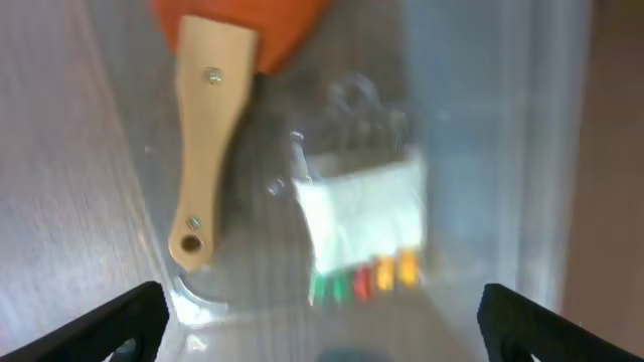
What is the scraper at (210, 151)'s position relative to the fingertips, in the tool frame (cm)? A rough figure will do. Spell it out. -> six centimetres left; two centimetres up; eight centimetres forward
